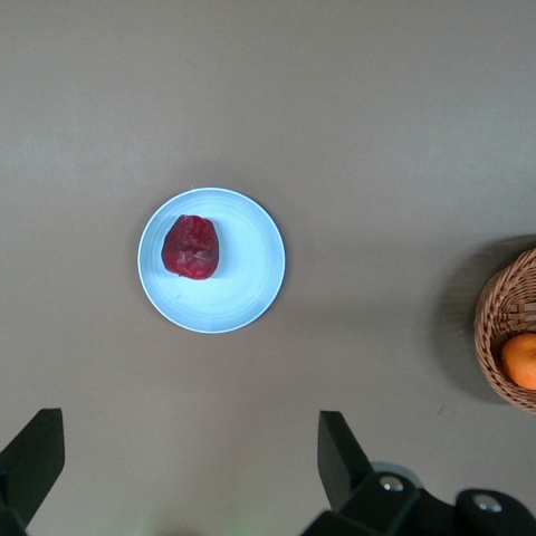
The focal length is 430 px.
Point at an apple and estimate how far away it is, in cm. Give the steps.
Location: (192, 247)
Opposite edges: (185, 276), (200, 216)
Size in the image = √((200 − 185)² + (276 − 216)²) = 62 px
Physical size ≈ 7.7 cm
Distance from the camera = focal length × physical size ÷ size in the image = 430 × 7.7 ÷ 62 = 53.4 cm
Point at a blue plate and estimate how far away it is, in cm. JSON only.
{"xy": [249, 292], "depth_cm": 60.6}
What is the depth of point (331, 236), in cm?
59.9
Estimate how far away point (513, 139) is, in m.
0.57
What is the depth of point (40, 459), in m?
0.13
